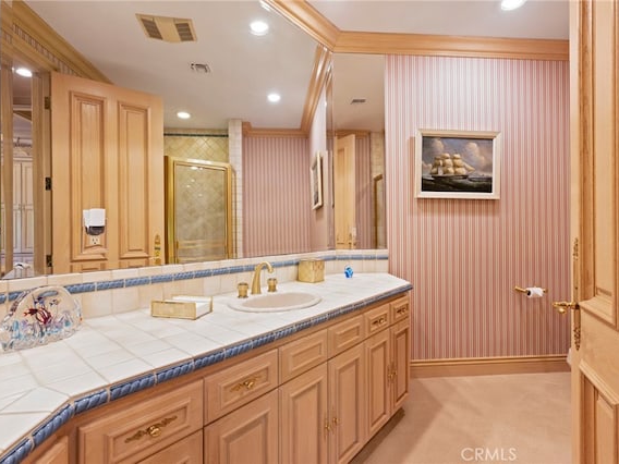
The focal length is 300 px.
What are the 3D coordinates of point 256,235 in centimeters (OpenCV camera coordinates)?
(-33, 2, 189)

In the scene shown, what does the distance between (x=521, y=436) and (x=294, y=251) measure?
175 centimetres

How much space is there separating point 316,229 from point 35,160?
62.7 inches

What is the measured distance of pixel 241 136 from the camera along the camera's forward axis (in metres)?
1.77

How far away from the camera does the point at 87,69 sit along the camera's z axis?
128 cm

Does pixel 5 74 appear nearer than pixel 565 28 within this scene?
Yes

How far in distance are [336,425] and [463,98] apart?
2.53 meters

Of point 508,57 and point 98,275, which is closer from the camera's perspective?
point 98,275

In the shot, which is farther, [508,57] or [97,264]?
[508,57]

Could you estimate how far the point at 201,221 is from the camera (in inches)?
63.1

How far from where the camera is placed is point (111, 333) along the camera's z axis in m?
1.06

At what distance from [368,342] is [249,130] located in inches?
54.7

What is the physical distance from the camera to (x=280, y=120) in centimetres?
199

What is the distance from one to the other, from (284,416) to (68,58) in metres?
1.70

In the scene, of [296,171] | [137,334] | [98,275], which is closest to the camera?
[137,334]

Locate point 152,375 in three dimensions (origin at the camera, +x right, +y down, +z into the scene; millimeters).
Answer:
(-415, 377, 786)

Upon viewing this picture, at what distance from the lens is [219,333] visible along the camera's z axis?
1.05 meters

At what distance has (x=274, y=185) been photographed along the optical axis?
2.01m

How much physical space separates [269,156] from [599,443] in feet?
6.05

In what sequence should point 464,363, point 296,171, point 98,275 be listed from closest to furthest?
point 98,275 < point 296,171 < point 464,363

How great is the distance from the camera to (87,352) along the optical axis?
897 millimetres

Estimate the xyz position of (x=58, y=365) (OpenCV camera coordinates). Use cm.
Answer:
(-69, 37, 81)

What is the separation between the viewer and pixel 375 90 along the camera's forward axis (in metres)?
2.44
